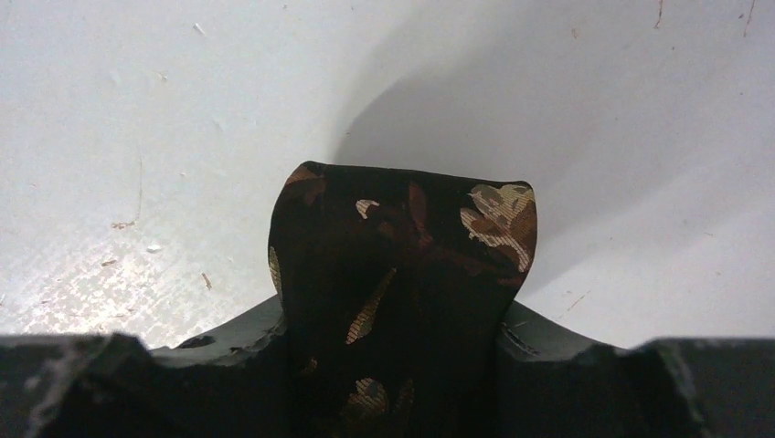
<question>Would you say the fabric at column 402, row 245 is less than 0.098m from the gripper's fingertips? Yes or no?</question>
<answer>Yes.</answer>
